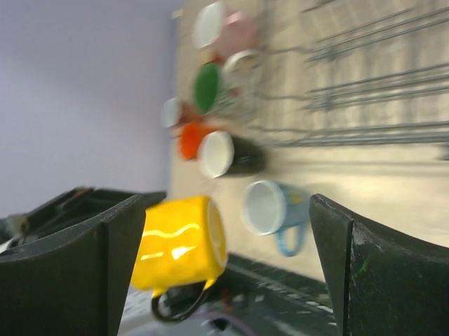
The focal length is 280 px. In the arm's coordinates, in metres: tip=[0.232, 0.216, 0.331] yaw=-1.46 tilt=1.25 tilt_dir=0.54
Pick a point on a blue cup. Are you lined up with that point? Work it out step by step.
Blue cup: pixel (267, 210)
Going straight down, the gripper lands at: (429, 205)
Error right in the image ≈ -0.215 m
Error up in the image ≈ -0.001 m
Image right, in the arm's axes = (cos(yaw), sin(yaw)) = (cos(-1.46), sin(-1.46)) = (0.111, -0.994)
Image up, in the arm's axes = (-sin(yaw), cos(yaw)) = (0.994, 0.111)
Move = error right × image right + error up × image up = -0.215 × (0.111, -0.994) + (-0.001) × (0.994, 0.111) = (-0.025, 0.214) m
Target = tip + move = (0.232, 0.216) + (-0.025, 0.214) = (0.207, 0.430) m
Distance to move = √((-0.025)² + 0.214²) = 0.215 m
Lined up (within 0.02 m)? 0.215 ≥ 0.02, so no
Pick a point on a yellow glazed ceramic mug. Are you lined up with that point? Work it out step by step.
Yellow glazed ceramic mug: pixel (183, 251)
Going straight down, the gripper lands at: (429, 205)
Error right in the image ≈ -0.107 m
Error up in the image ≈ -0.040 m
Image right, in the arm's axes = (cos(yaw), sin(yaw)) = (cos(-1.46), sin(-1.46)) = (0.111, -0.994)
Image up, in the arm's axes = (-sin(yaw), cos(yaw)) = (0.994, 0.111)
Move = error right × image right + error up × image up = -0.107 × (0.111, -0.994) + (-0.040) × (0.994, 0.111) = (-0.052, 0.102) m
Target = tip + move = (0.232, 0.216) + (-0.052, 0.102) = (0.180, 0.318) m
Distance to move = √((-0.052)² + 0.102²) = 0.114 m
Lined up (within 0.02 m)? 0.114 ≥ 0.02, so no
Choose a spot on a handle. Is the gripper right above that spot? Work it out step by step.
Handle: pixel (283, 248)
Going straight down, the gripper lands at: (429, 205)
Error right in the image ≈ -0.165 m
Error up in the image ≈ -0.058 m
Image right, in the arm's axes = (cos(yaw), sin(yaw)) = (cos(-1.46), sin(-1.46)) = (0.111, -0.994)
Image up, in the arm's axes = (-sin(yaw), cos(yaw)) = (0.994, 0.111)
Move = error right × image right + error up × image up = -0.165 × (0.111, -0.994) + (-0.058) × (0.994, 0.111) = (-0.076, 0.158) m
Target = tip + move = (0.232, 0.216) + (-0.076, 0.158) = (0.156, 0.374) m
Distance to move = √((-0.076)² + 0.158²) = 0.175 m
Lined up (within 0.02 m)? 0.175 ≥ 0.02, so no
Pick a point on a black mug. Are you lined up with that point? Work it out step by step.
Black mug: pixel (226, 154)
Going straight down, the gripper lands at: (429, 205)
Error right in the image ≈ -0.252 m
Error up in the image ≈ 0.094 m
Image right, in the arm's axes = (cos(yaw), sin(yaw)) = (cos(-1.46), sin(-1.46)) = (0.111, -0.994)
Image up, in the arm's axes = (-sin(yaw), cos(yaw)) = (0.994, 0.111)
Move = error right × image right + error up × image up = -0.252 × (0.111, -0.994) + 0.094 × (0.994, 0.111) = (0.065, 0.261) m
Target = tip + move = (0.232, 0.216) + (0.065, 0.261) = (0.297, 0.477) m
Distance to move = √(0.065² + 0.261²) = 0.269 m
Lined up (within 0.02 m)? 0.269 ≥ 0.02, so no
